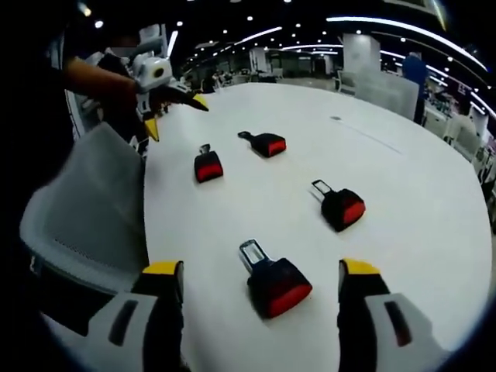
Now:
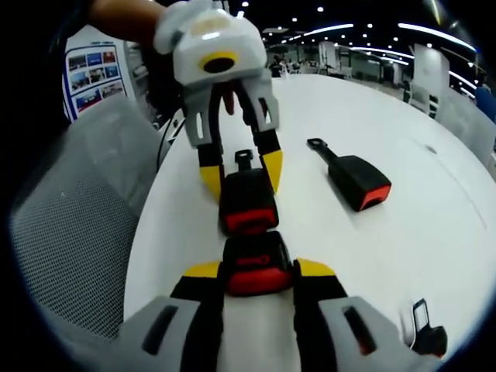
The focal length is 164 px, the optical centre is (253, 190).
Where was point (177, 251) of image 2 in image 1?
[177, 199]
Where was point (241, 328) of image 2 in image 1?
[223, 216]
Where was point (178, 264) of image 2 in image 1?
[180, 204]
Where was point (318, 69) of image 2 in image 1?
[250, 76]
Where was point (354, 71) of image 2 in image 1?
[285, 71]
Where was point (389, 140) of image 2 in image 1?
[298, 121]
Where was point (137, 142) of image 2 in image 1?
[124, 156]
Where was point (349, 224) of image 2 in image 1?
[266, 164]
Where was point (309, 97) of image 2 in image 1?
[239, 105]
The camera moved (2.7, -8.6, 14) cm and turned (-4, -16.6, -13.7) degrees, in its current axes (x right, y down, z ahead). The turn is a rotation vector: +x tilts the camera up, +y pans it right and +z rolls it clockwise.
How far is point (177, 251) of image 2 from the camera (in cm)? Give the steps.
Same point in image 1: (177, 199)
Lens distortion: too large to triangulate
Depth ≈ 14.4 cm
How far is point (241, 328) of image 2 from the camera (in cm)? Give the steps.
Same point in image 1: (223, 216)
Lens distortion: too large to triangulate
Depth ≈ 8.9 cm
